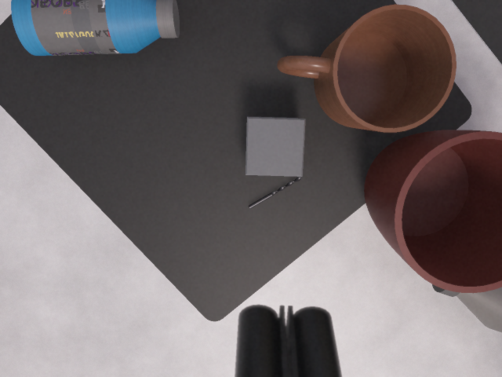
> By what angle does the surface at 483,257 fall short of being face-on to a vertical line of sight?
Approx. 88 degrees.
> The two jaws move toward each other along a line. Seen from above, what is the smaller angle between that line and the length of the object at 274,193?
Approx. 32 degrees.
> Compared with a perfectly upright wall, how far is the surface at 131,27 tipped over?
Approx. 50 degrees.
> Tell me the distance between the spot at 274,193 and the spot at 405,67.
Approx. 0.162 metres.
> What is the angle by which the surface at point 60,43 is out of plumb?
Approx. 39 degrees.
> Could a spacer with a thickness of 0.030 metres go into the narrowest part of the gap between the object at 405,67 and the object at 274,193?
Yes.
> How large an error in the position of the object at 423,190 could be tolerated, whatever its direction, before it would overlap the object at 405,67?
Approx. 0.015 metres.
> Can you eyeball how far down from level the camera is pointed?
Approx. 79 degrees.
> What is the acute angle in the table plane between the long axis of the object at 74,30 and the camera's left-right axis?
Approx. 1 degree.
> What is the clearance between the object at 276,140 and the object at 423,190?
Approx. 0.060 metres.
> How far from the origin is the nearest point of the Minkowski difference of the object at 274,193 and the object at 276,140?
Approx. 0.007 metres.
